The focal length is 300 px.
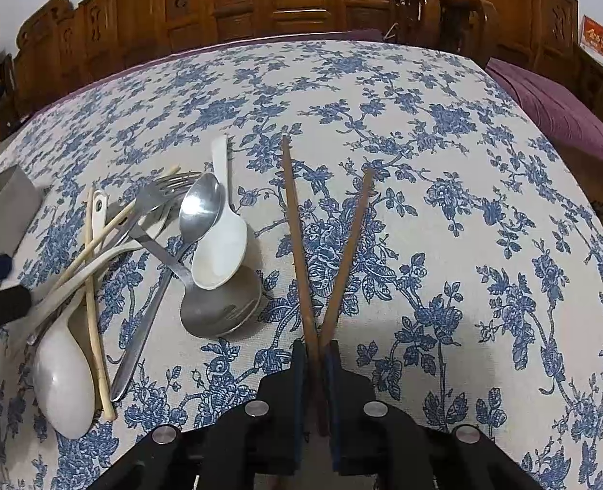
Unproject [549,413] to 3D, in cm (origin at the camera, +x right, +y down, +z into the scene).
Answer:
(12.4, 8.0, 9.1)

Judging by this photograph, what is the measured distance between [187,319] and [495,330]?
0.15 metres

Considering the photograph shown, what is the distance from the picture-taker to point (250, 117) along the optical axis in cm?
26.1

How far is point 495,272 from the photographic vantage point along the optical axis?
144mm

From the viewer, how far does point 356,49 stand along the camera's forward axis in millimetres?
394

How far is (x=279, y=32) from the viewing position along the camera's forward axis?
0.90 m

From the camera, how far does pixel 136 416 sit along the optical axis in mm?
111

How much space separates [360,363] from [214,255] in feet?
0.30

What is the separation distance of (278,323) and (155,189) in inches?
4.77

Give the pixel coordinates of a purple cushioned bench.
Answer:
(564, 116)

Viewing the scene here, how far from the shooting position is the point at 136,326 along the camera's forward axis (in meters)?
0.14

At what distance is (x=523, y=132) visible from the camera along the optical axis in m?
0.24

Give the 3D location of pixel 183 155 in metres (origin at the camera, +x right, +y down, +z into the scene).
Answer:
(-0.100, -0.077, 0.232)

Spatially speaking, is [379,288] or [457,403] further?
[379,288]

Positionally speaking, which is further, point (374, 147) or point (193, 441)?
point (374, 147)

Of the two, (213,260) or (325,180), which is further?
(325,180)

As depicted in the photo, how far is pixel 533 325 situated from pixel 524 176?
140mm

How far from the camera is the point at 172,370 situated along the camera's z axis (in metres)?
0.12
